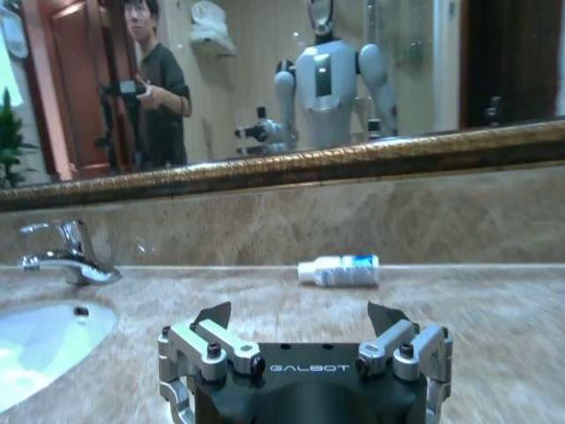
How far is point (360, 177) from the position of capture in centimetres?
54.1

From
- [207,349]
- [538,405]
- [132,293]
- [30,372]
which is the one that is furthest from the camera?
[132,293]

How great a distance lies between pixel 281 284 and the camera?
542 millimetres

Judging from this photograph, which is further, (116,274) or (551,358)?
(116,274)

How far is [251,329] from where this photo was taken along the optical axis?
431mm

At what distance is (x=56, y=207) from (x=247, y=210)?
564 mm

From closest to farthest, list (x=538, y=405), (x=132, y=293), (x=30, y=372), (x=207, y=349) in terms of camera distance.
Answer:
1. (x=207, y=349)
2. (x=538, y=405)
3. (x=30, y=372)
4. (x=132, y=293)

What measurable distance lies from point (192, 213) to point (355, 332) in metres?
0.424

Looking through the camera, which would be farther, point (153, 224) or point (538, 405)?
point (153, 224)

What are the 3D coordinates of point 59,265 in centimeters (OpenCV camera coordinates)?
(-48.1, 7.6, 60.7)

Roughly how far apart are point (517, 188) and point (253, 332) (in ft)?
1.525

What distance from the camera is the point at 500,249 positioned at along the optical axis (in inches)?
19.41

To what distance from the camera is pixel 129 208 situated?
70.5 centimetres

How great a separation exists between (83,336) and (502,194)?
744 mm

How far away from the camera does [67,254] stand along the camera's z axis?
0.622 meters

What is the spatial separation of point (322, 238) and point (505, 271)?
1.030 feet

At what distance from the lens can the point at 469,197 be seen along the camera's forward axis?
0.493 meters

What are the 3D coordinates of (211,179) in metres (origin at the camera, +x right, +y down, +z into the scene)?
(-0.159, -0.061, 0.620)

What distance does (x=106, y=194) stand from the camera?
2.336 ft

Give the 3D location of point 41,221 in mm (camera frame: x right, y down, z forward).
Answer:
(-679, 7, 795)

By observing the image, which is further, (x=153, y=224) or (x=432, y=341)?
(x=153, y=224)

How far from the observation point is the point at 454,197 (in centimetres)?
50.0

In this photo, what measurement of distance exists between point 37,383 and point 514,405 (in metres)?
0.579
